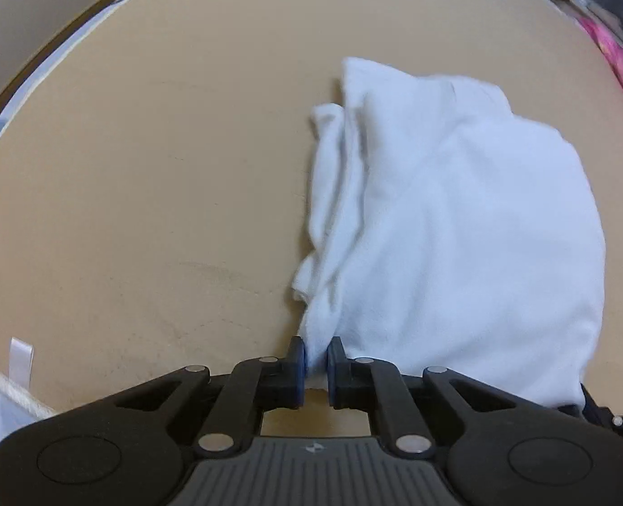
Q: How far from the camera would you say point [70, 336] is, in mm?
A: 156mm
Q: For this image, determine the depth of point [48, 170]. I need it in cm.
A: 18.9cm
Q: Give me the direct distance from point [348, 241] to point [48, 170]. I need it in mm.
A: 226mm
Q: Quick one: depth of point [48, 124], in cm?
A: 20.2cm
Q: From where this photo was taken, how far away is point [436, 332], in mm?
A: 157mm
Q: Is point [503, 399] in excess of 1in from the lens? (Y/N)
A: Y
